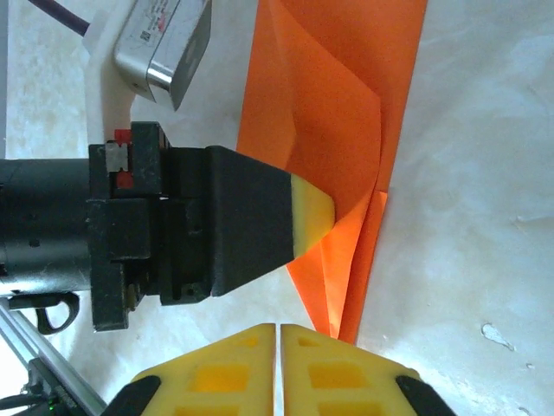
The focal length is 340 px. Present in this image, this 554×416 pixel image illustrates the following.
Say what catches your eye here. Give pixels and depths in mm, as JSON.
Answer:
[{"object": "grey box", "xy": [164, 43], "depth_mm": 123}]

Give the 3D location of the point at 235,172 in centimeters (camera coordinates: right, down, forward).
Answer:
(-1.6, -1.5, 13.1)

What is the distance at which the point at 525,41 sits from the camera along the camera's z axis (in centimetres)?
12.3

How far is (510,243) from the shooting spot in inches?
5.05

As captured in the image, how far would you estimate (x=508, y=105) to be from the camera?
12.7cm

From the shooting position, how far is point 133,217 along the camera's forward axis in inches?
4.15

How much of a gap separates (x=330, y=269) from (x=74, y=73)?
1.114ft

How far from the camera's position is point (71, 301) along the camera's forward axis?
0.143m

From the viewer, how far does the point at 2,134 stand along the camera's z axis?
502 mm

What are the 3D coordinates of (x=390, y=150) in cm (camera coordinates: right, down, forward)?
(5.2, -2.8, 15.4)

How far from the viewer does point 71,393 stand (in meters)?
0.371

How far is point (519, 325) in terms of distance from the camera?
0.418 feet

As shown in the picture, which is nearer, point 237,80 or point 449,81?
point 449,81

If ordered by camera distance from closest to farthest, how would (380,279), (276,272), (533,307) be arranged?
(533,307)
(380,279)
(276,272)

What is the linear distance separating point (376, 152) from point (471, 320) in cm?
8.1

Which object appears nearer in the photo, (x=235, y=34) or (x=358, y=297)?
(x=358, y=297)

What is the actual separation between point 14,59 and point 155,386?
56.8cm

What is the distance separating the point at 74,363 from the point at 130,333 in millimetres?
133
